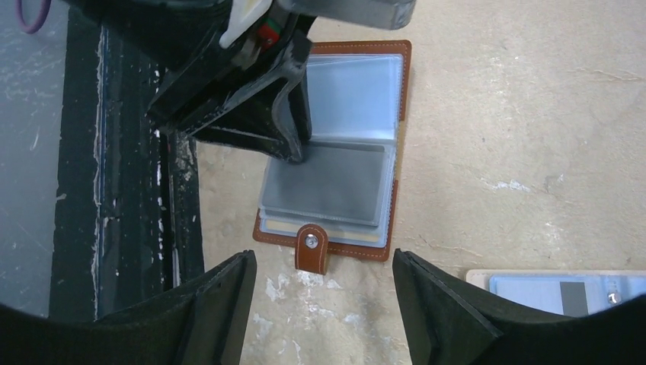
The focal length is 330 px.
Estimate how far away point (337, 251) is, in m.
0.23
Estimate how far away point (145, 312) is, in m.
0.07
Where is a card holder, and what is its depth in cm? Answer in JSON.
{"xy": [328, 195], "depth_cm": 23.5}
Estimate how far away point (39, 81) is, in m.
0.34
